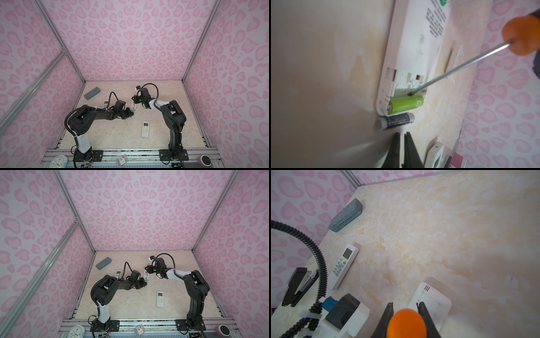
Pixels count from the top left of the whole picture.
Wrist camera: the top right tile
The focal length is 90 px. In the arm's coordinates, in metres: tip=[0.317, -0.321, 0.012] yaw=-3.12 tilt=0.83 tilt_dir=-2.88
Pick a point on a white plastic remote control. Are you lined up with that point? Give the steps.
White plastic remote control: at (416, 50)
Going straight down, the gripper lands at: (397, 135)
Gap right in the image ~ 0.003 m
Gap up in the image ~ 0.078 m
Image right, in the arm's axes = (cos(yaw), sin(yaw)) = (cos(-3.12), sin(-3.12)) = (-1.000, -0.022)
Image up, in the arm's axes = (-sin(yaw), cos(yaw)) = (0.022, -1.000)
Move = gap right * image right + gap up * image up = 0.003 * (-1.000, -0.022) + 0.078 * (0.022, -1.000) = (-0.001, -0.078) m
Goal = tip + move = (0.317, -0.321) + (-0.001, -0.078) = (0.316, -0.399) m
Length of the move = sqrt((-0.001)**2 + (-0.078)**2) = 0.078 m
Lined up (within 0.02 m)? 0.078 >= 0.02, so no
